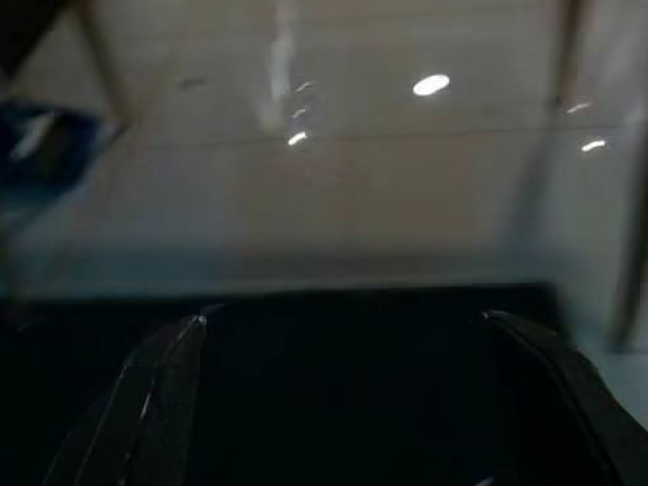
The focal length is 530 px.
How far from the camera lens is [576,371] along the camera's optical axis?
0.082 metres

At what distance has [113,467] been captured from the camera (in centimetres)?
6.6

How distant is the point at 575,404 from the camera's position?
0.251ft

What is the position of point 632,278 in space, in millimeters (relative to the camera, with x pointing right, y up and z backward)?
(448, -52, -786)

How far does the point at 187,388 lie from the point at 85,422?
0.018 metres

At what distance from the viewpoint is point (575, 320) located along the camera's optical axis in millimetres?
896

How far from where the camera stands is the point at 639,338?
34.28 inches

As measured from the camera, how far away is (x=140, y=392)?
0.256 ft

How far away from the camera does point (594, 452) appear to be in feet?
0.232

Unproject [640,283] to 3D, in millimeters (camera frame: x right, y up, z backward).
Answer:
(460, -59, -787)

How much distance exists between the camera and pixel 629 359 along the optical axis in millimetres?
851

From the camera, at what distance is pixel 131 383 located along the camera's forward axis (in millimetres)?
80

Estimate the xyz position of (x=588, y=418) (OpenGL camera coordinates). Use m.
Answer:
(0.036, -0.024, -0.074)
